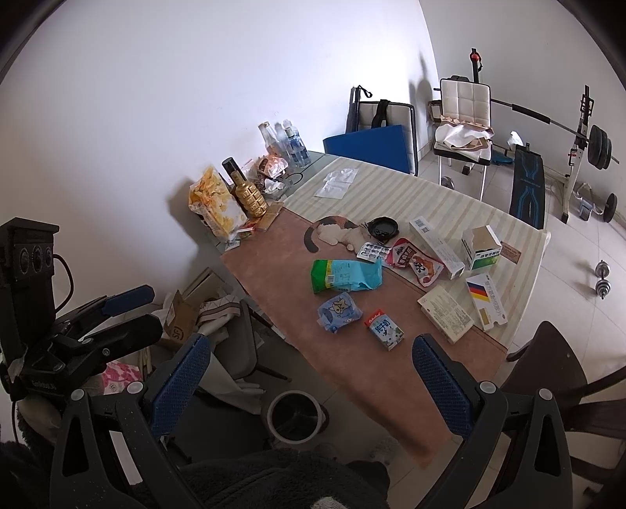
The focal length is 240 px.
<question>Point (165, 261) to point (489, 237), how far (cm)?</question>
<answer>The distance is about 92.2 centimeters.</answer>
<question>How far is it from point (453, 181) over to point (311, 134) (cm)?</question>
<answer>approx 93.5 centimeters</answer>
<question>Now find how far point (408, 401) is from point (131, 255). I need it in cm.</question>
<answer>Estimated: 85.5 centimeters.</answer>
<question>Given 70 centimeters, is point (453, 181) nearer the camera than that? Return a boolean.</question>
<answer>false</answer>
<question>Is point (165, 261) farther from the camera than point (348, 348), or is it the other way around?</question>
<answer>Point (165, 261), by depth.</answer>
